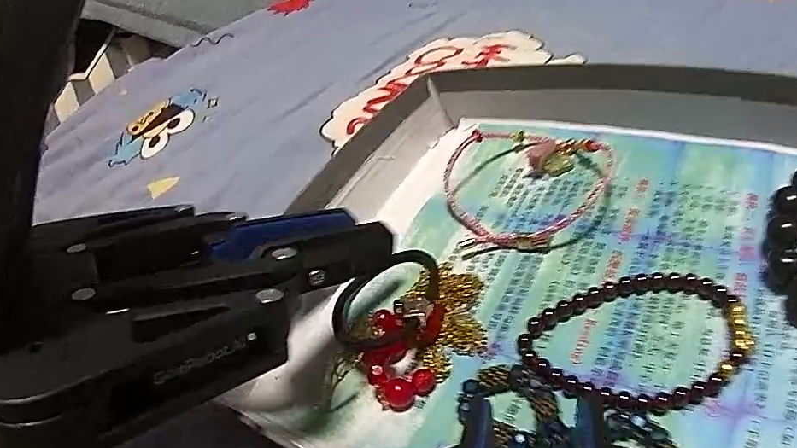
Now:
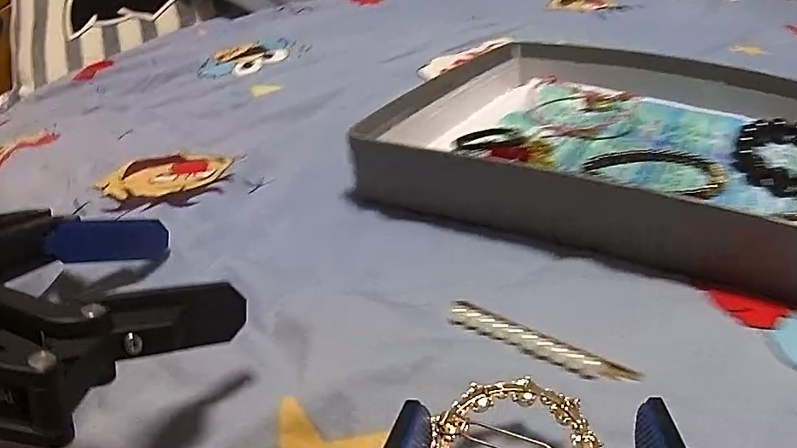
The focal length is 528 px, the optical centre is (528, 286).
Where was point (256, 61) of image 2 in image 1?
[163, 132]
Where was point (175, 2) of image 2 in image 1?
[105, 51]
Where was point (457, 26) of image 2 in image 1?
[388, 26]
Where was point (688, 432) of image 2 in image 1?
out of view
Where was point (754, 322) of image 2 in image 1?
out of view
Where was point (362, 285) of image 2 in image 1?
out of view
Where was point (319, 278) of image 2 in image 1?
out of view
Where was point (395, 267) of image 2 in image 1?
out of view
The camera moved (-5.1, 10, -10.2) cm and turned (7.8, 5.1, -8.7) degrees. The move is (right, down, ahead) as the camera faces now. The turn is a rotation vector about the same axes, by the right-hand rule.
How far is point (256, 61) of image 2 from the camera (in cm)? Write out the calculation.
Match in image 1: (163, 132)
Lens distortion: too large to triangulate
Estimated depth ≈ 46.3 cm
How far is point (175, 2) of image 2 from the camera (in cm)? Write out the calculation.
Match in image 1: (105, 51)
Lens distortion: too large to triangulate
Estimated depth ≈ 67.9 cm
